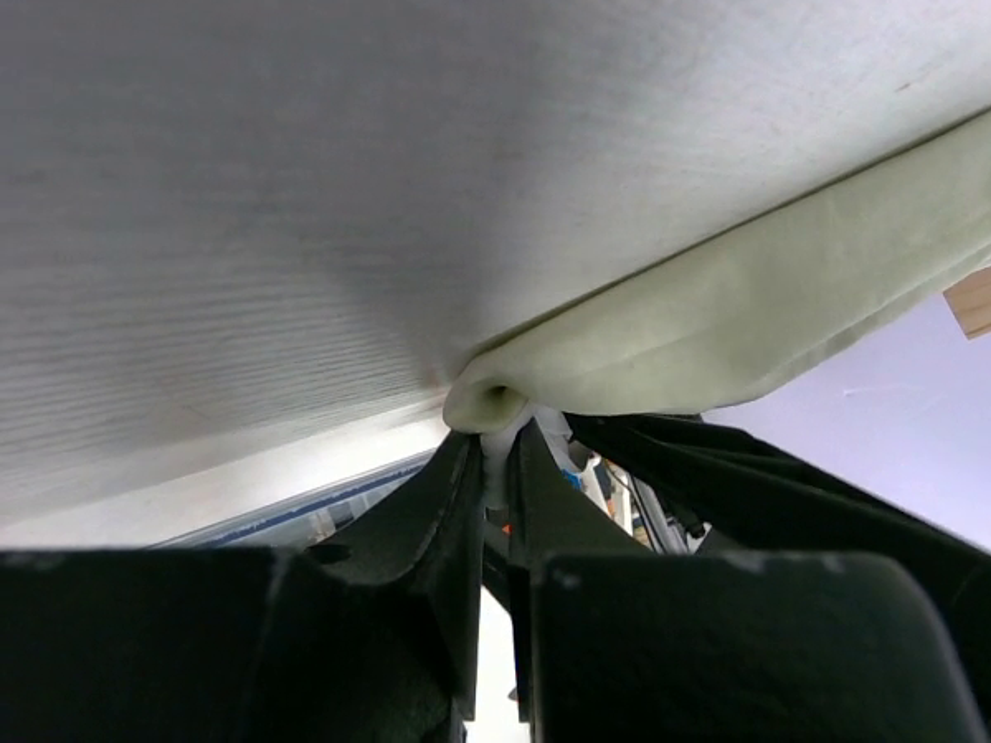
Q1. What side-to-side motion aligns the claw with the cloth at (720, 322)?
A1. right: 40 mm

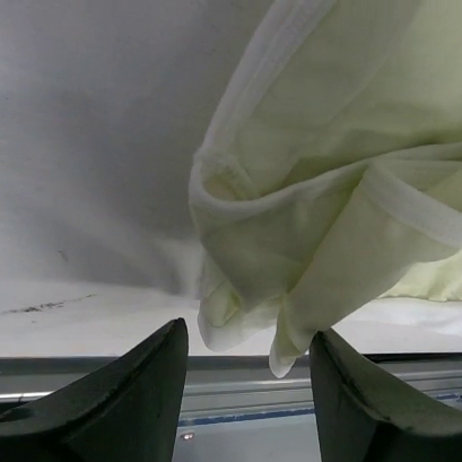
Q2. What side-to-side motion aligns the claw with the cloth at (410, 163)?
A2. right: 43 mm

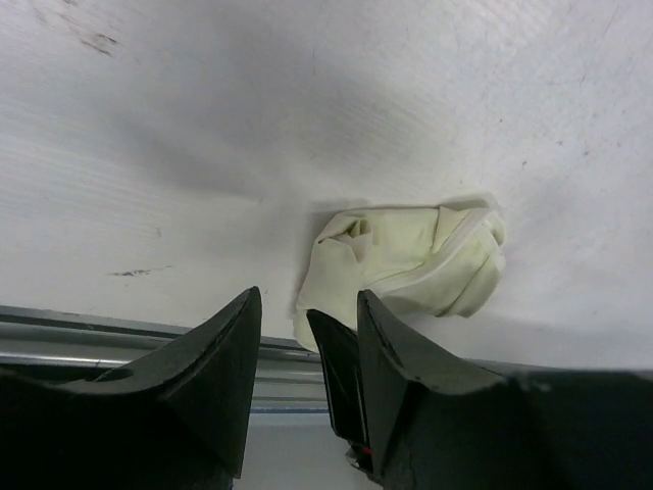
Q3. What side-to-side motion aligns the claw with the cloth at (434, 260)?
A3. right: 68 mm

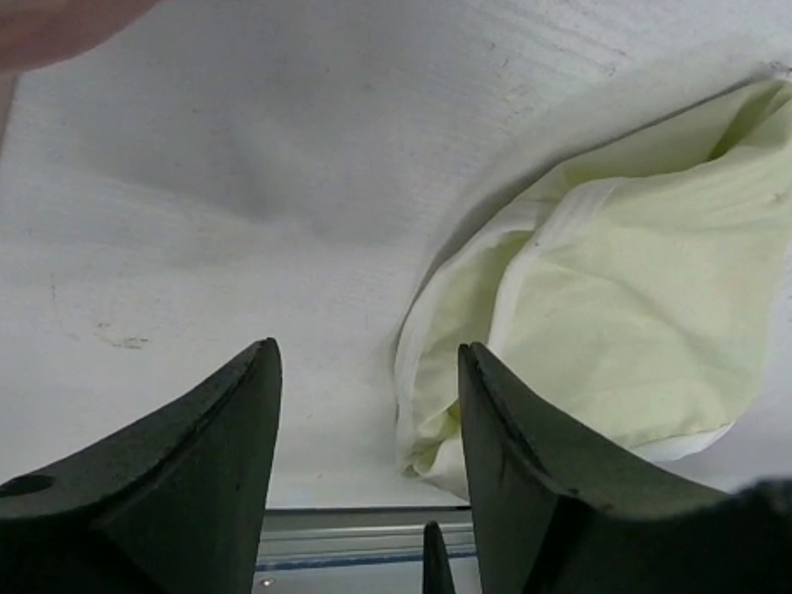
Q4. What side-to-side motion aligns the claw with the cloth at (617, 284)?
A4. right: 70 mm

